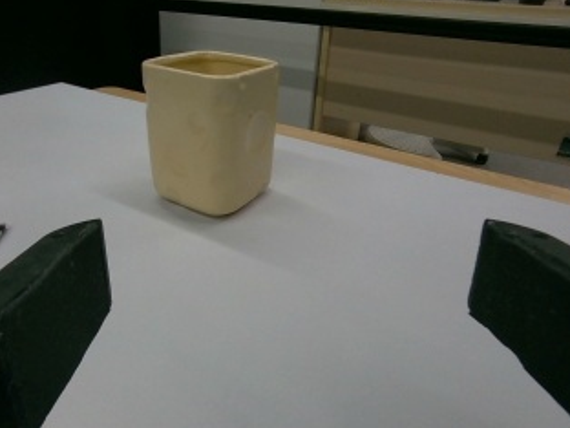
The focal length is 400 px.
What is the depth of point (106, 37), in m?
1.440
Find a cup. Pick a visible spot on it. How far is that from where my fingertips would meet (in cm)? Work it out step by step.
Where the fingertips would meet: at (284, 233), depth: about 11.2 cm
Cup: at (212, 88), depth: about 25.4 cm
Ahead = object depth - fingertip depth = 25.4 - 11.2 = 14.2 cm
Right of the fingertips: about -3.5 cm
Down from the fingertips: about -8.4 cm
Distance = sqrt(ahead^2 + right^2 + down^2) = sqrt(14.2^2 + (-3.5)^2 + (-8.4)^2) = 16.9 cm
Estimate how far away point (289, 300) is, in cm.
23.4
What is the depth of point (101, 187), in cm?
35.1
